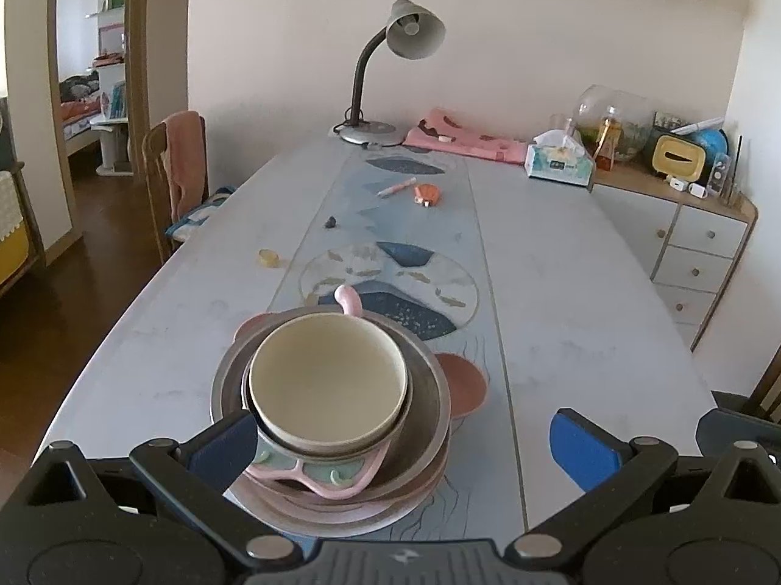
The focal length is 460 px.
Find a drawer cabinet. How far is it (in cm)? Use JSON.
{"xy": [696, 246], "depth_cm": 116.0}
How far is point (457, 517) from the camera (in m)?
0.354
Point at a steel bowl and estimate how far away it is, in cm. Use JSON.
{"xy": [425, 386], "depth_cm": 36.7}
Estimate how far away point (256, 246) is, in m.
0.674
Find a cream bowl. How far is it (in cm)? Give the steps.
Position in the image: (328, 383)
Endpoints: (254, 405), (404, 361)
Apparent size = √((404 − 254)² + (405 − 361)²) = 156 px
True size ≈ 10.9 cm
Depth = focal length × true size ÷ apparent size = 460 × 10.9 ÷ 156 = 32.1 cm
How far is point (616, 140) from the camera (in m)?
1.115
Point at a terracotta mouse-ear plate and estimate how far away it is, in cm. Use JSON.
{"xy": [465, 383], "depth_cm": 40.9}
